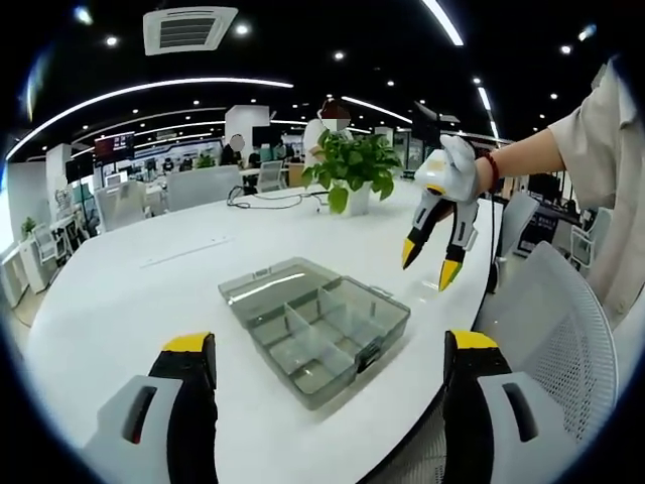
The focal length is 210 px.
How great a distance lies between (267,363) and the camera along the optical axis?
0.690 feet

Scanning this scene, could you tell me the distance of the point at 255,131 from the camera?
3396mm

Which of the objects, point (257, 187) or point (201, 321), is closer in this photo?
point (201, 321)

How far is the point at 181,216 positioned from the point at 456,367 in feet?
3.41

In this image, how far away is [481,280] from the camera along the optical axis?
0.36 meters

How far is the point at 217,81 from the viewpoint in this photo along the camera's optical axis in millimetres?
2807

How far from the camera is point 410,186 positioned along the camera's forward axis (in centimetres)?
164.2

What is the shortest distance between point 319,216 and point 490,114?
233.62 inches

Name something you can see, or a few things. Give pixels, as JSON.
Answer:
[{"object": "box", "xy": [313, 323]}]

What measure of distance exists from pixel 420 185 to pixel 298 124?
615.1 cm

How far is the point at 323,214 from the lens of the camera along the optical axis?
77.8cm

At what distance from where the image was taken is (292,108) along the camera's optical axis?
5.11 meters

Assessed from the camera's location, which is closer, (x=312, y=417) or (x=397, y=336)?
(x=312, y=417)

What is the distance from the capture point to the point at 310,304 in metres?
0.28

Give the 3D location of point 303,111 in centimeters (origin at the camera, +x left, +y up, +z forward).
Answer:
(68.5, 367.7, 520.6)

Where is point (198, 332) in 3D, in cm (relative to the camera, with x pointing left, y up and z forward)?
(18.4, -12.9, 24.0)

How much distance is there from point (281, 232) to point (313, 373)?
45.1cm

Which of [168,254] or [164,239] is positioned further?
[164,239]
